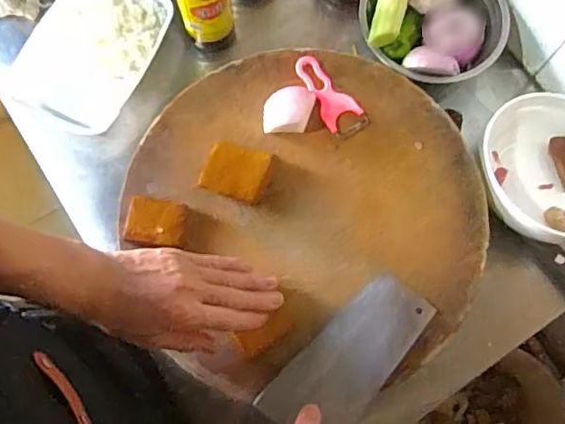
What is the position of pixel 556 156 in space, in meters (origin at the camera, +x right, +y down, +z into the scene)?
(0.344, -0.069, 0.682)

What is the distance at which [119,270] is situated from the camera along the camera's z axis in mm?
481

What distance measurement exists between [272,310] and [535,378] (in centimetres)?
83.4

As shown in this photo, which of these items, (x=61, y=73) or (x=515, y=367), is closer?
(x=61, y=73)

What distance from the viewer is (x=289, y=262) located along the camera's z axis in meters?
0.588

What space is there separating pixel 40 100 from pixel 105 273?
369mm

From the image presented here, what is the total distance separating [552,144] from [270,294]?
0.410m

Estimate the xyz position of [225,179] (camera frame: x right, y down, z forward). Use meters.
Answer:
(-0.061, -0.034, 0.604)

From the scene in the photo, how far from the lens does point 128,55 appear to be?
0.726 m

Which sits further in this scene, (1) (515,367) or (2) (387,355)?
(1) (515,367)

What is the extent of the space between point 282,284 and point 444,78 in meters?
0.321

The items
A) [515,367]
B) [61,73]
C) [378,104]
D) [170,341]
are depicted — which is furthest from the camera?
[515,367]

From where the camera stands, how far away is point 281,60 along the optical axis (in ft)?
2.103

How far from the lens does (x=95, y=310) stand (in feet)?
1.586

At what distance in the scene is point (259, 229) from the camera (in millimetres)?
597

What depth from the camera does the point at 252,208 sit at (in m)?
0.601

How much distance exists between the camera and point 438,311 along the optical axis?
56.1 centimetres

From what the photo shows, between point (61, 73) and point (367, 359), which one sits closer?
point (367, 359)

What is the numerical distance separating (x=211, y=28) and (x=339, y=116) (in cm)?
21.0

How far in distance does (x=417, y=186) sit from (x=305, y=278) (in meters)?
0.160

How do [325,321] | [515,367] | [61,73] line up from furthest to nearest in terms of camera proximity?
[515,367]
[61,73]
[325,321]

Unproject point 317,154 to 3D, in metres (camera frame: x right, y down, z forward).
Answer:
(0.040, -0.063, 0.619)

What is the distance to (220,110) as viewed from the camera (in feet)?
2.058
